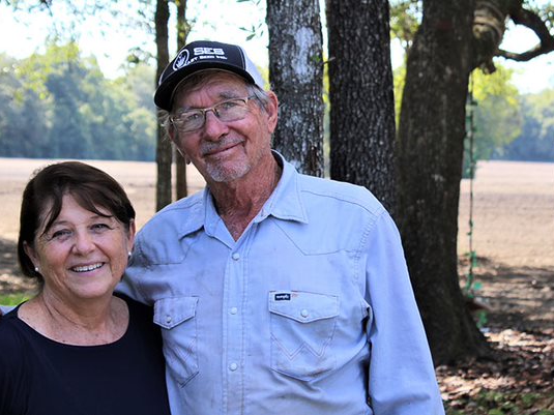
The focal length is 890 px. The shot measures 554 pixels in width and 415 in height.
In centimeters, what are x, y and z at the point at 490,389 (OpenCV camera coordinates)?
(194, 166, 812)

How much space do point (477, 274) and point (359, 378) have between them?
610 inches

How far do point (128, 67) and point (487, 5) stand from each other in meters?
8.02

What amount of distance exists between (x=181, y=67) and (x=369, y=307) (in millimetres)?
946

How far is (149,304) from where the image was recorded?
3039 mm

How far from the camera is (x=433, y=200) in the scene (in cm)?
905

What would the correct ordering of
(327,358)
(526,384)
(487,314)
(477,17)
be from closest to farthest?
1. (327,358)
2. (526,384)
3. (477,17)
4. (487,314)

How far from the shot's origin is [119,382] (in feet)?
8.99

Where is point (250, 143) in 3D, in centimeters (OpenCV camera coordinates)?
(-9, -21, 289)

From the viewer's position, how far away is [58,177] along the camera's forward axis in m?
2.76

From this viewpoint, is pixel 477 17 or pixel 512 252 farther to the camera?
pixel 512 252

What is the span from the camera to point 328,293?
8.81ft

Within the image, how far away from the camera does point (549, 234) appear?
25180mm

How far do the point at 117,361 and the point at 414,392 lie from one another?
92 cm

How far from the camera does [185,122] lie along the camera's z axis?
9.49 ft

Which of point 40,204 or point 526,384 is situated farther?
point 526,384

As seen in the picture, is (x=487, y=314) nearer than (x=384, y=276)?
No

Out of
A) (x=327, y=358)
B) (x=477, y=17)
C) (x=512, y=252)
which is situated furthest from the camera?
(x=512, y=252)

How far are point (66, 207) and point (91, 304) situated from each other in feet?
1.02

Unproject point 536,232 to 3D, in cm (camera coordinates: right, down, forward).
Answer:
(753, 72, 2584)

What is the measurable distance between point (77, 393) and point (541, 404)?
5.35 m

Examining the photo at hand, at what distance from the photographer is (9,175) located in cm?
5400

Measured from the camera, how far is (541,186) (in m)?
48.9
